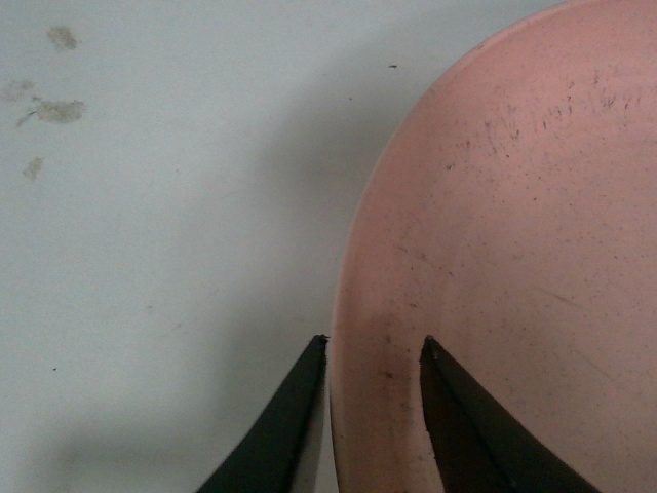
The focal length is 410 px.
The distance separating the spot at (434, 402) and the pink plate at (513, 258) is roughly 0.049 meters.
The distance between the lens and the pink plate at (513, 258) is 0.116 meters.
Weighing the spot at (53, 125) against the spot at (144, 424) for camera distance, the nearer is the spot at (144, 424).
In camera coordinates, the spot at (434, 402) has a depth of 0.092 meters.
